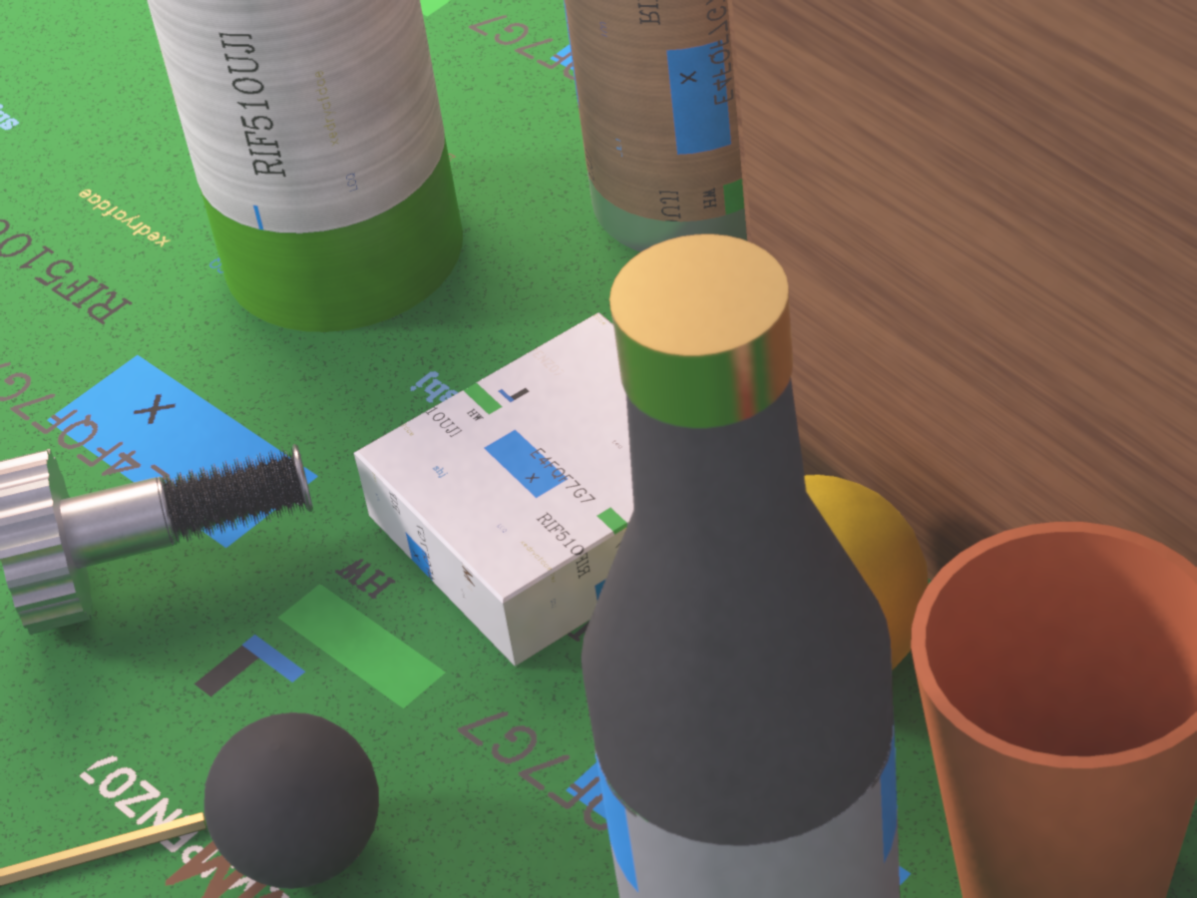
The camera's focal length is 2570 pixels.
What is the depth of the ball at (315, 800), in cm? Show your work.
Real size: about 4.2 cm
Endpoints: (204, 800), (378, 800)
Apparent size = 378 - 204 = 174 px
Distance = focal length * real size / apparent size = 2570 * 4.2 / 174 = 62.0 cm
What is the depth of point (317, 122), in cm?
72.4
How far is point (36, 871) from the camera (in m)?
0.646
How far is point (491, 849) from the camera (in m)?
0.639
